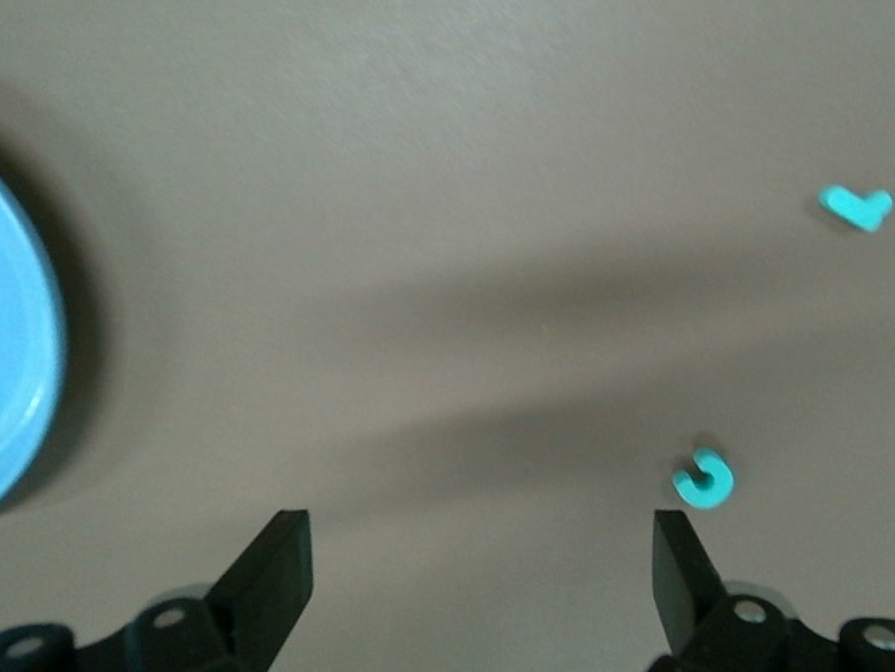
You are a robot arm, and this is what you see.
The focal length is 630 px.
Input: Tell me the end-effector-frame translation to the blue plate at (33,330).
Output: Left 7.3 in / up 1.5 in / forward 3.4 in.
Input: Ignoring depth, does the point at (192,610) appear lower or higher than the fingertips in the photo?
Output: Lower.
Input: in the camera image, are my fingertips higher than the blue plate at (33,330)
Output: No.
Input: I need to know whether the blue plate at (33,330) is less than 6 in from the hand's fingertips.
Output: No.
